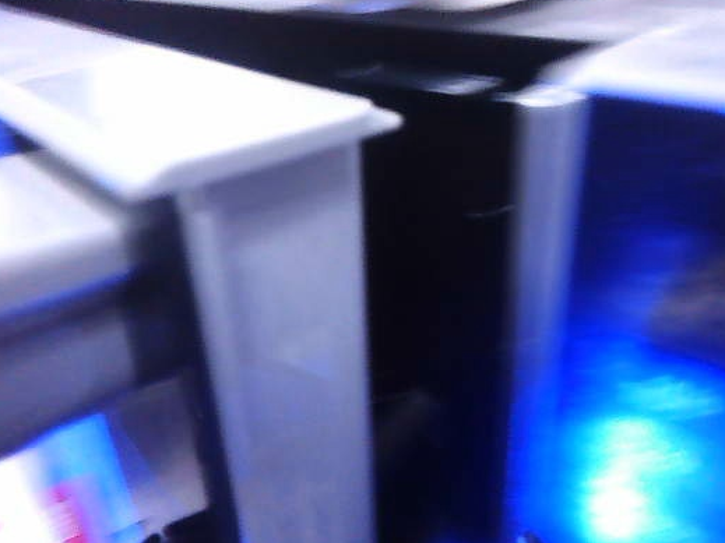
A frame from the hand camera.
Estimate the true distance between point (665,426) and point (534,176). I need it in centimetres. ~5.0 cm
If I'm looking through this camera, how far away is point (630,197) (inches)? It's 3.8 in away.
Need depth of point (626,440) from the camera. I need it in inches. Around 4.5 in.
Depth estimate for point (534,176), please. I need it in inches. The depth is 4.2 in.
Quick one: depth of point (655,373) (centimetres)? The camera is 10.6 cm from point (655,373).
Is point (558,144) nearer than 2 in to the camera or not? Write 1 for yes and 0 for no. 0
